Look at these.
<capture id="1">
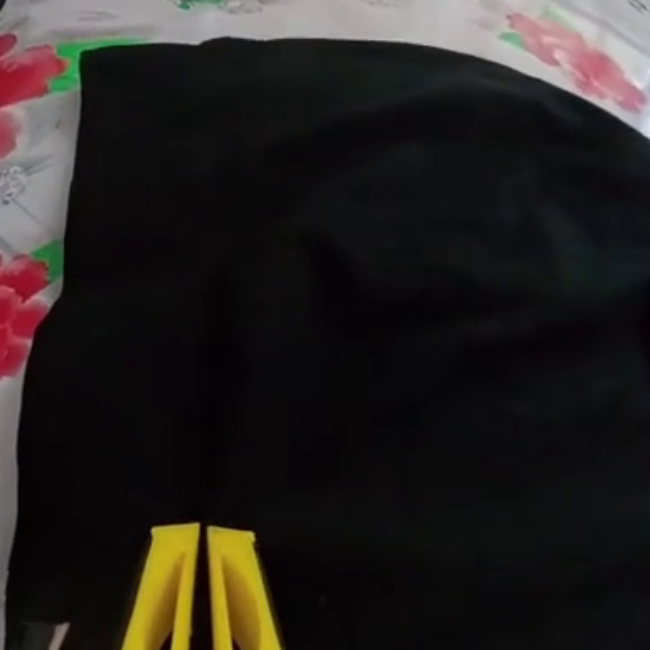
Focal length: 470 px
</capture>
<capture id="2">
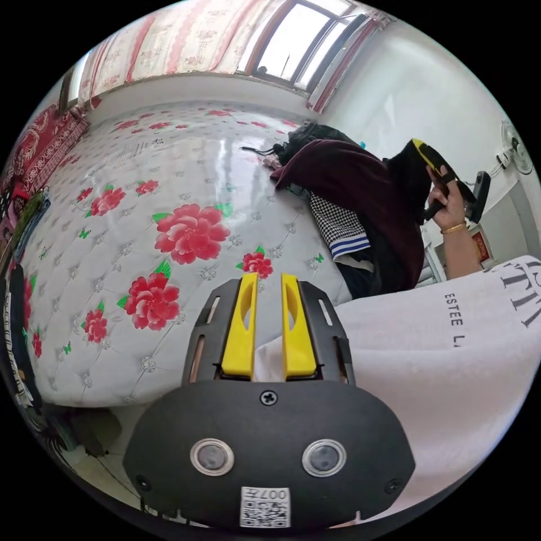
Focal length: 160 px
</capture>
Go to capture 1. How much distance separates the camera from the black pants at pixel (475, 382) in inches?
about 7.4in

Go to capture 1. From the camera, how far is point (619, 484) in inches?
about 7.3in

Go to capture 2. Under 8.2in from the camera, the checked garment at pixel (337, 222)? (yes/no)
no

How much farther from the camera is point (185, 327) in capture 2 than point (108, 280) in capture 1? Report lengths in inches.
2.1in

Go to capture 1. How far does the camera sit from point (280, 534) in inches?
about 5.8in

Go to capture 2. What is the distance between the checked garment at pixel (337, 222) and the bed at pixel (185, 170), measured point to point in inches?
about 20.9in

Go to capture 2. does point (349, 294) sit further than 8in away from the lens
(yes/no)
yes

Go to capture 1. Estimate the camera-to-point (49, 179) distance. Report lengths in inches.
about 8.7in

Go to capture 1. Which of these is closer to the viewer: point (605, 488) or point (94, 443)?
point (94, 443)

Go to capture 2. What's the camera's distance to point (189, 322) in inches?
about 10.0in

